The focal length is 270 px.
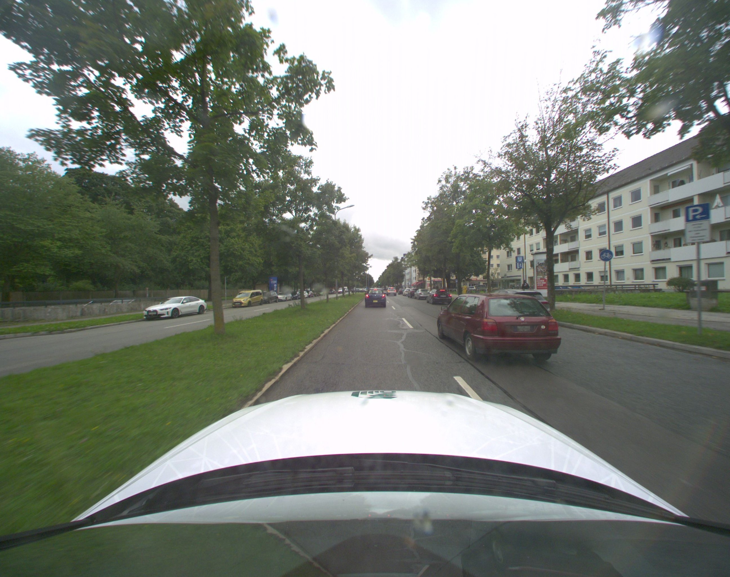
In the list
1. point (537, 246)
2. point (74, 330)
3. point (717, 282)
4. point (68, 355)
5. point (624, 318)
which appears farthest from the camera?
point (537, 246)

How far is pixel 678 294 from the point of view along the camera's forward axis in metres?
15.6

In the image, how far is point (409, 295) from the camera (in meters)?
44.2

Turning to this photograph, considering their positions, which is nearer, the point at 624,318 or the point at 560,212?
the point at 624,318

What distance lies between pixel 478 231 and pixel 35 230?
33.9 meters

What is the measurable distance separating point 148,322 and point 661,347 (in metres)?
23.2

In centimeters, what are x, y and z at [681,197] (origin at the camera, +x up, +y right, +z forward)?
(840, 2978, 2615)

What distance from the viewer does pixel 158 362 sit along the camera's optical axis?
5.13 metres

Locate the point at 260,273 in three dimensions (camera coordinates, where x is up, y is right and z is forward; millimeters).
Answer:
(2514, -20646, 51624)

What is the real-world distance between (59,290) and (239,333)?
37.4 m

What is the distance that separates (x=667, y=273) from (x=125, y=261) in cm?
5540

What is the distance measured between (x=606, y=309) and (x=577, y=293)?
9953 mm

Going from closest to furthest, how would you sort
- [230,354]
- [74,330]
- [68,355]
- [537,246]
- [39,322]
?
[230,354], [68,355], [74,330], [39,322], [537,246]

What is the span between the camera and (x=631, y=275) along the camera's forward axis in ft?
103

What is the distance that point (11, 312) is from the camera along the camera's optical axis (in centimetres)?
1578

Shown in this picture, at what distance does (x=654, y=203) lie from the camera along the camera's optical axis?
2884 centimetres

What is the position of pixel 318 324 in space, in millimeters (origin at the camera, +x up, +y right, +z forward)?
(-1339, -1874, 9848)

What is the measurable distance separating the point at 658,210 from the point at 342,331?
38282mm

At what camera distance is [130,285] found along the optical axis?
40.4 meters

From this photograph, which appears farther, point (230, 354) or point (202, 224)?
point (202, 224)

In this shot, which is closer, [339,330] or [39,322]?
[339,330]

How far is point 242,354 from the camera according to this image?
5.71m

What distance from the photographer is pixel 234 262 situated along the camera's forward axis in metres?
35.6
